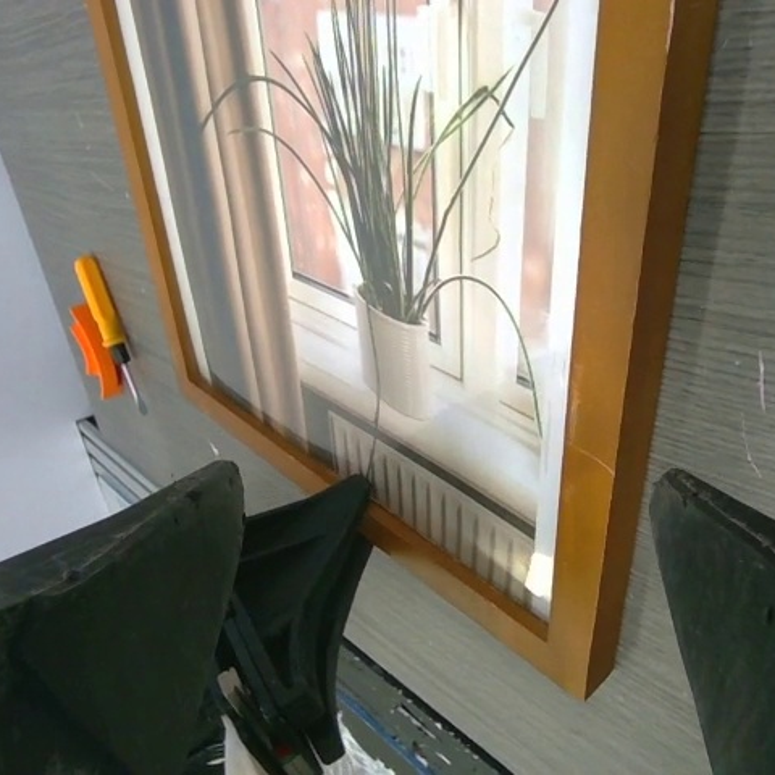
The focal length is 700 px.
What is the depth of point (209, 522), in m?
0.13
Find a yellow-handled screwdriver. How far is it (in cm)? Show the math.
Position in the image: (84, 267)
Endpoints: (82, 255), (143, 413)
Span in pixels = √((143 − 82)² + (413 − 255)²) = 169 px
True span ≈ 14.4 cm
Depth = focal length × true span ÷ span in pixels = 700 × 14.4 ÷ 169 = 59.6 cm
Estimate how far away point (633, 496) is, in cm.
23.0
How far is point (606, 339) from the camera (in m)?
0.20
